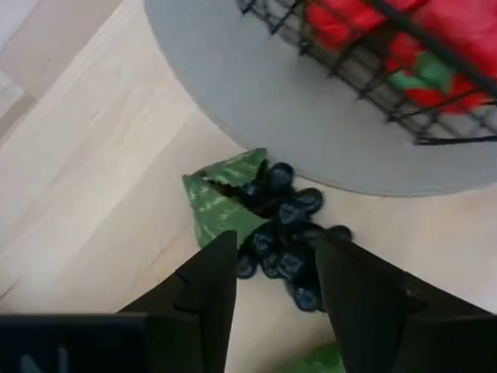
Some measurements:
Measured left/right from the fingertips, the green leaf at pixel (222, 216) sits 2.2 centimeters to the left.
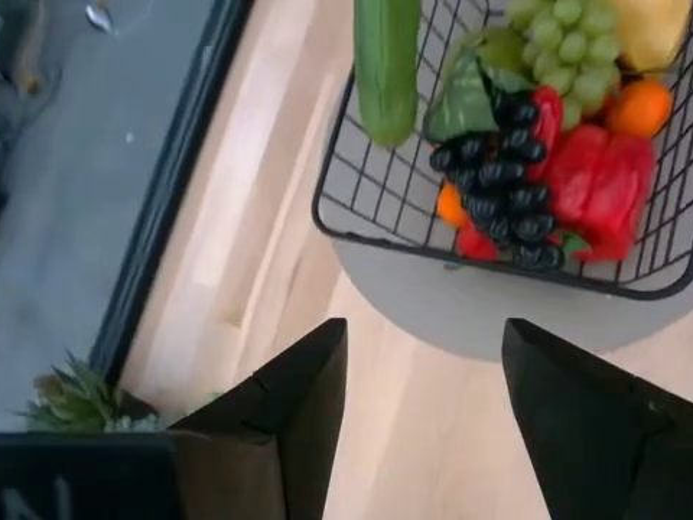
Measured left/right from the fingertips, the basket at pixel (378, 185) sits 1.0 centimeters to the left.
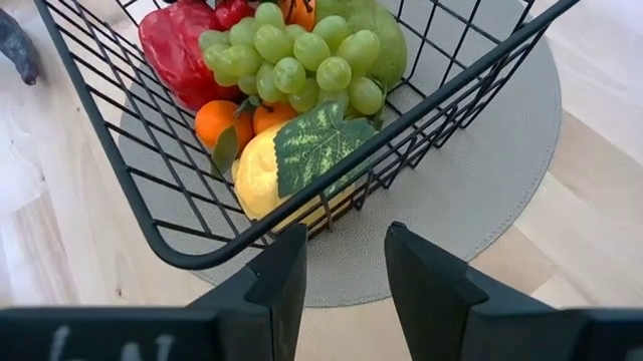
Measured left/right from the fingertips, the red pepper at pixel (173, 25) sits 12.0 centimeters to the left.
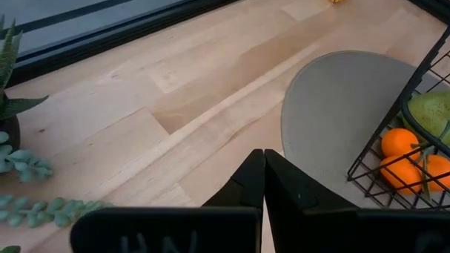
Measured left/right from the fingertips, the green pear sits 22.7 centimeters to the right.
